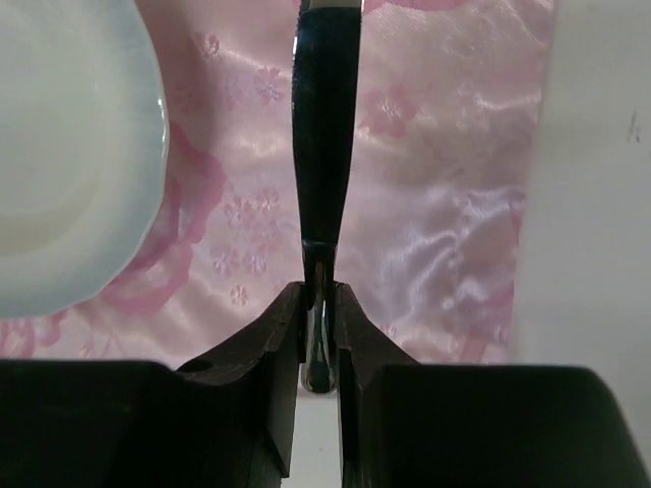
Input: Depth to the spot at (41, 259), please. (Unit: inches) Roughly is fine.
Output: The depth is 8 inches.
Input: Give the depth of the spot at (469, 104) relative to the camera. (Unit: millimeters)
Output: About 186 millimeters.
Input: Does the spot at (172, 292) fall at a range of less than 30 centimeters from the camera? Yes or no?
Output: Yes.
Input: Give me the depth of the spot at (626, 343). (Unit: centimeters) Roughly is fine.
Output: Maybe 23 centimeters.
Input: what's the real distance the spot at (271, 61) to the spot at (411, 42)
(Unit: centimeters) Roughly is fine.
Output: About 7 centimeters apart.
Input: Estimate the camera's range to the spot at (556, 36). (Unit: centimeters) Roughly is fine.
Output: 18 centimeters, roughly.
